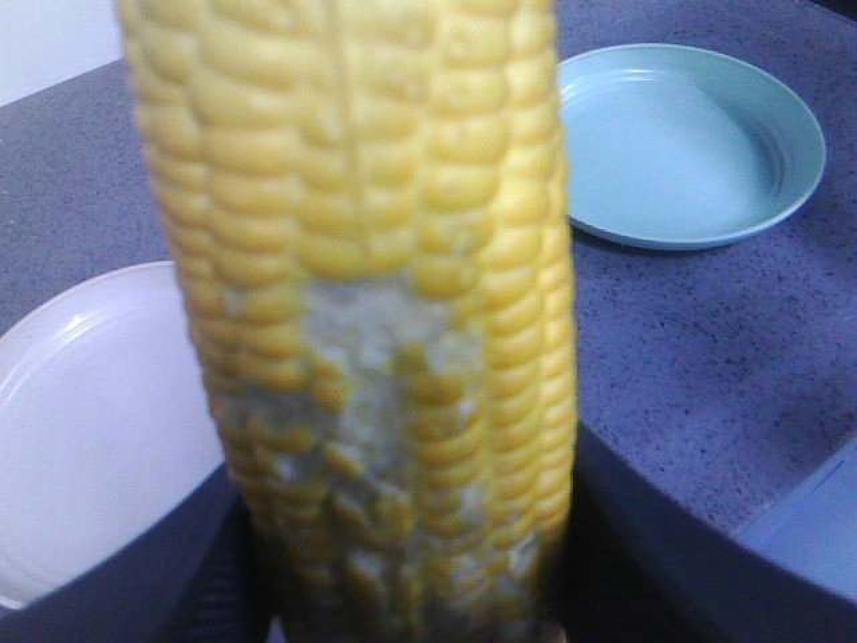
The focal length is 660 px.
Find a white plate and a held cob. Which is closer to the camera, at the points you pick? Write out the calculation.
White plate: at (94, 415), depth ~ 36.8 cm
Held cob: at (387, 308), depth ~ 7.0 cm
Comparison: 7.0 < 36.8
Answer: held cob
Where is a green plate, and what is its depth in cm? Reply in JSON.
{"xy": [683, 139], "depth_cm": 45.4}
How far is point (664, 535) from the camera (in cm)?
7.4
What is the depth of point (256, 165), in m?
0.07
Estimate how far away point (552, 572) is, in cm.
9.1
